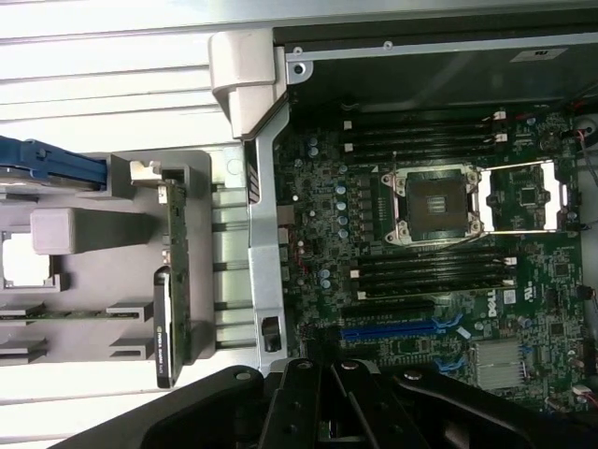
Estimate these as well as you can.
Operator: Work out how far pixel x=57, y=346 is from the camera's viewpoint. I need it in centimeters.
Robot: About 36.3 centimeters.
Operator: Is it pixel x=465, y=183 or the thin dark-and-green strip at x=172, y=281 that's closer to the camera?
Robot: The thin dark-and-green strip at x=172, y=281.
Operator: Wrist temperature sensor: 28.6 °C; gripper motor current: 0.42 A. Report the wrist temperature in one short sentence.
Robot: The wrist temperature is 28.6 °C.
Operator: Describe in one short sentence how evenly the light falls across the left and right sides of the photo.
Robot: The left side is bright, while the right side is much darker.
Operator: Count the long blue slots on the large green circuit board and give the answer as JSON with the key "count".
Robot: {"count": 1}
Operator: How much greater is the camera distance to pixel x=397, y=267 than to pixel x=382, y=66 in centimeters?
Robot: About 12.5 centimeters.
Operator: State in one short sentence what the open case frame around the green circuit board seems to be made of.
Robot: It seems to be made of metal.
